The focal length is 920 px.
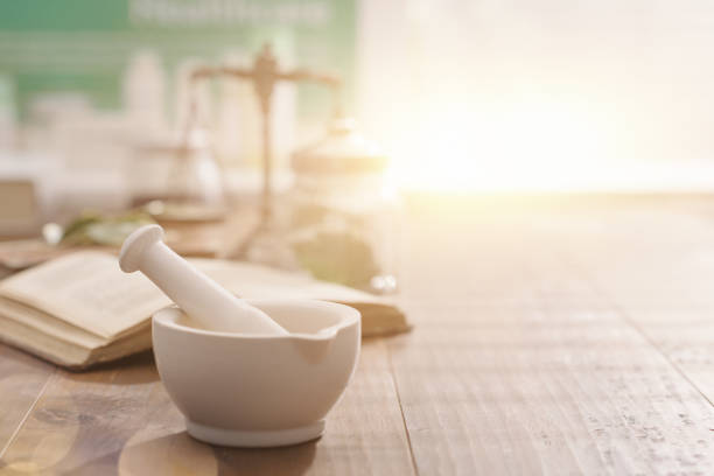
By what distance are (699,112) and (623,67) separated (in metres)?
0.32

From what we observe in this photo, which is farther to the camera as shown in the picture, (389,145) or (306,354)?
(389,145)

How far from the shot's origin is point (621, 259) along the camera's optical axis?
1585 mm

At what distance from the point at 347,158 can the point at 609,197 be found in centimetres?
176

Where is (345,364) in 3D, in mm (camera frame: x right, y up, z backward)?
(-8, -91, -660)

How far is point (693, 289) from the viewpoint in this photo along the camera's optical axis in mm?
1304

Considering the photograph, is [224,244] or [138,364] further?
[224,244]

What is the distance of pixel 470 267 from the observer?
1486mm

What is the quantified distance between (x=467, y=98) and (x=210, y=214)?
1.60 meters

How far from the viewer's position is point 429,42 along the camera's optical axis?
307 centimetres

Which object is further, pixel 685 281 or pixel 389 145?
pixel 389 145

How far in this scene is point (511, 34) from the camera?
3.09 metres

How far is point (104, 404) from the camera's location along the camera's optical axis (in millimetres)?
761

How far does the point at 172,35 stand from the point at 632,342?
7.69 feet

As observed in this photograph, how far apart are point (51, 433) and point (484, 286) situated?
0.76 m

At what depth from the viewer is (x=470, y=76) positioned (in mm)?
3125

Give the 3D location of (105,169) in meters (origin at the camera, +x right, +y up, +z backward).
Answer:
(-0.82, 0.22, -2.98)

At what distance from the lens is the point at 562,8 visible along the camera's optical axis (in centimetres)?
307

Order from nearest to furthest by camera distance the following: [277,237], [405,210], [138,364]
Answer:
[138,364], [277,237], [405,210]

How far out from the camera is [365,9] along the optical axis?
9.88 ft

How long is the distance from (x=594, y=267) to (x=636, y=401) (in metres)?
0.74

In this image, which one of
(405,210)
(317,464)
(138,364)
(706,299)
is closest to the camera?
(317,464)

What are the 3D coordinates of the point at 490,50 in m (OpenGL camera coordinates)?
(0.45, 0.63, -3.11)
